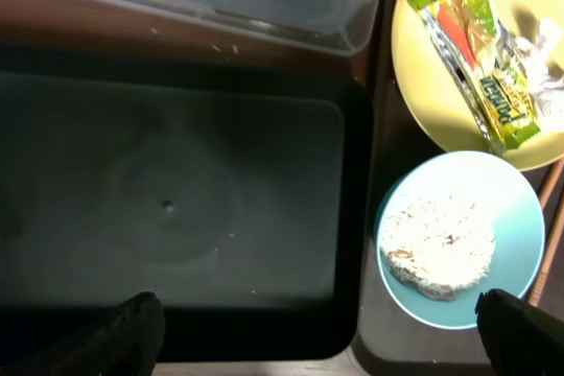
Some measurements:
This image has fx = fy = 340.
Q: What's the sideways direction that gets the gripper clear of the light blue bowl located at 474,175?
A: left
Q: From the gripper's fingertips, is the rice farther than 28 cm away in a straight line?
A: nope
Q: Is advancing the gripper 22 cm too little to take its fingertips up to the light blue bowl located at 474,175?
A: nope
